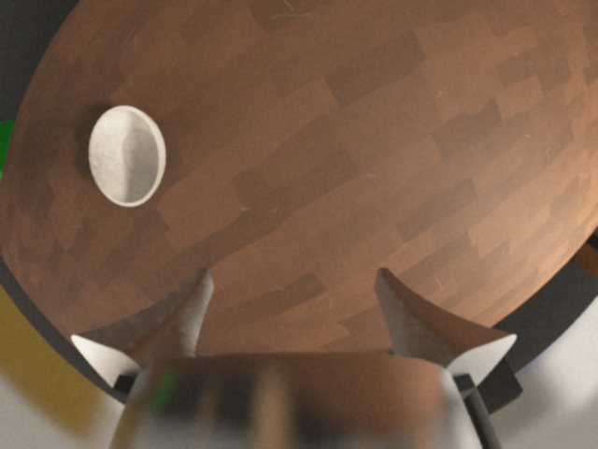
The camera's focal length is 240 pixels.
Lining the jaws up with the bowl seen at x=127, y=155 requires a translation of 15.6 cm to the left and 5.2 cm up.
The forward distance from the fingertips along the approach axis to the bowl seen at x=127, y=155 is 10.5 cm.
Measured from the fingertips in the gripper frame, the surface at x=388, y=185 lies 8.2 cm to the right, 1.6 cm up and 10.5 cm forward.
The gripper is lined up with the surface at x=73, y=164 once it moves 25.1 cm to the left and 5.4 cm up.
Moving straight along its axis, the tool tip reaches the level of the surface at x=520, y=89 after 10.1 cm.
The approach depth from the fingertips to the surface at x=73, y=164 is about 11.1 cm.
